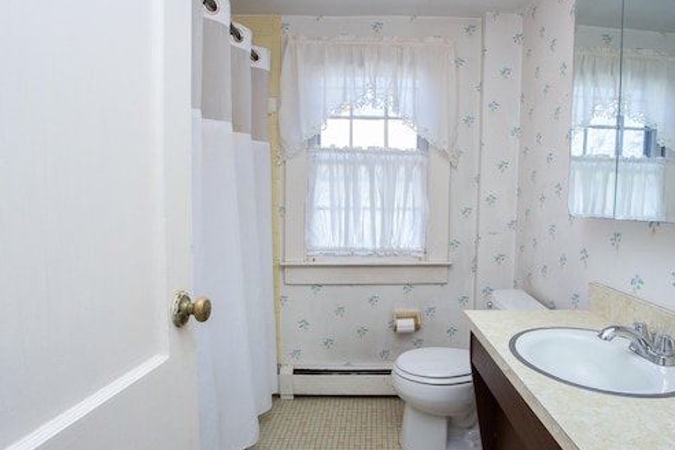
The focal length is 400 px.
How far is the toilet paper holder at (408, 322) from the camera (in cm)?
238.7
